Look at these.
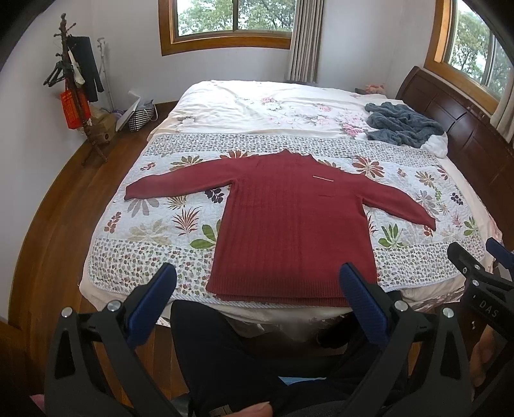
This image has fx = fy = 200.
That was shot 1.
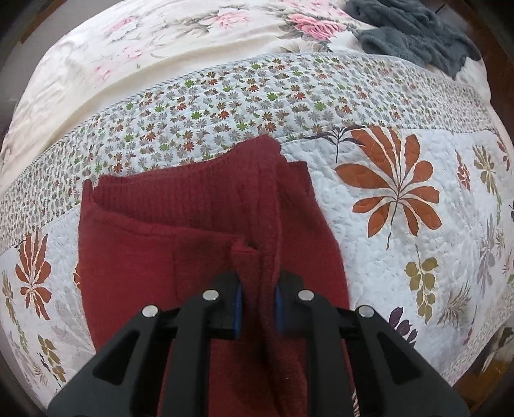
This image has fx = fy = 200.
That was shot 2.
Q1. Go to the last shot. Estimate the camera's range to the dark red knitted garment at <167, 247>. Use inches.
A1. 5.7

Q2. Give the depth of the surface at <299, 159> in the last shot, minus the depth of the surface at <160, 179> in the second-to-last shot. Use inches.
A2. -18.3

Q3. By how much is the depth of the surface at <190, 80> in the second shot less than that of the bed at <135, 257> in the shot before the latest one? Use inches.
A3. 9.4

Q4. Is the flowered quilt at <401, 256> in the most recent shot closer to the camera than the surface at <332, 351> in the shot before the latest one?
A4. yes

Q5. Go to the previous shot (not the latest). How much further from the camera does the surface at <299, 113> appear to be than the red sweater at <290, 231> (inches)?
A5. 21.8

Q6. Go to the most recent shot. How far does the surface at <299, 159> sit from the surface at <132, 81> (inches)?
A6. 11.8

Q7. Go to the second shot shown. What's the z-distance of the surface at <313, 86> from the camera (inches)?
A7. 8.6

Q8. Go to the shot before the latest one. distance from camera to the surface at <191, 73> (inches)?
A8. 68.5

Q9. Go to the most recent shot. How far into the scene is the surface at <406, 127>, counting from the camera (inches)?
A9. 8.2

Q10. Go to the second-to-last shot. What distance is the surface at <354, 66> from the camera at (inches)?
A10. 62.3

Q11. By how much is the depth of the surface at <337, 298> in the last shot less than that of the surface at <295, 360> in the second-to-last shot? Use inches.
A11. 10.9

